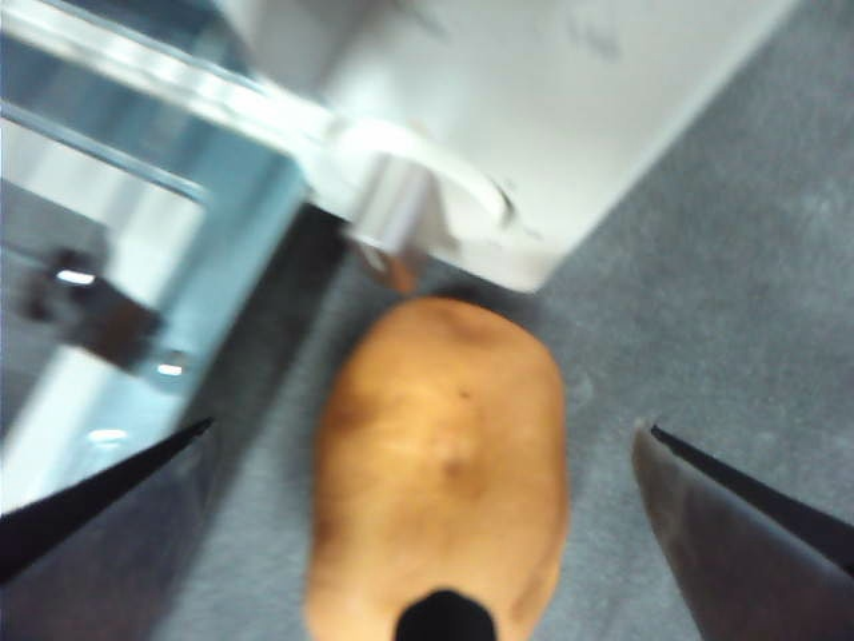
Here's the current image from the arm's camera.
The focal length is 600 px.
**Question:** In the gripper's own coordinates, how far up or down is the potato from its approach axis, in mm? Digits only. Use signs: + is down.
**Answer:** 3

